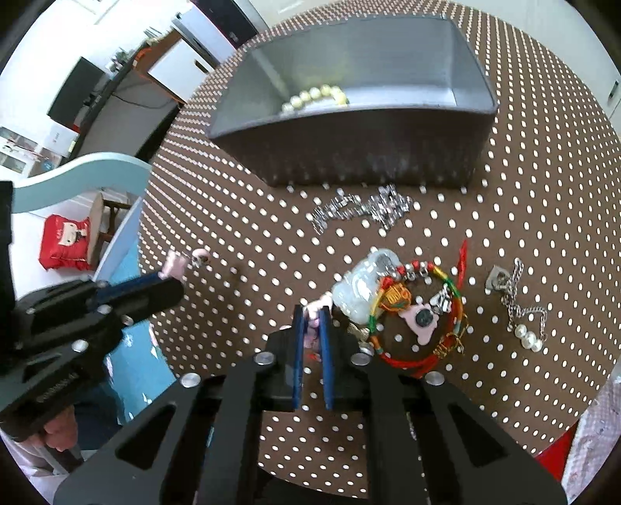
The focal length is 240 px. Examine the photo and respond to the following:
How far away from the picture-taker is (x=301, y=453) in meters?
0.12

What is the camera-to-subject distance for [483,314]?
0.325 feet

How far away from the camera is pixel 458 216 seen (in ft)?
0.37

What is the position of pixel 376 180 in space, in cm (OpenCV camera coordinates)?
(3.9, -4.3, 13.1)

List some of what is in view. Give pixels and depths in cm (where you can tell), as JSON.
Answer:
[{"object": "silver chain", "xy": [361, 209]}, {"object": "pink charm", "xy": [423, 322], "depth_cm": 11.0}, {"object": "pale translucent pendant", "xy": [363, 287], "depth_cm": 12.3}]

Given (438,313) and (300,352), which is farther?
(438,313)

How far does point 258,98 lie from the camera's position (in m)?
0.15

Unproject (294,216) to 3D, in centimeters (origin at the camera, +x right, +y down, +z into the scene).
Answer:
(-1.0, -2.4, 15.1)

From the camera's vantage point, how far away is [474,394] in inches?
3.57

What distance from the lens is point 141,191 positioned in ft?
1.77

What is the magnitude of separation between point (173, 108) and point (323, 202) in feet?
6.60

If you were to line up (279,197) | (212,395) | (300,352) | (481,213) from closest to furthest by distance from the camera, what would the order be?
(212,395) < (300,352) < (481,213) < (279,197)

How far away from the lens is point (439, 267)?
0.371 ft

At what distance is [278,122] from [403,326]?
11.5 centimetres

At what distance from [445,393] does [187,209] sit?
226 mm

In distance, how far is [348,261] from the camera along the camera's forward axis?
134mm

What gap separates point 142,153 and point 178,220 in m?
2.07
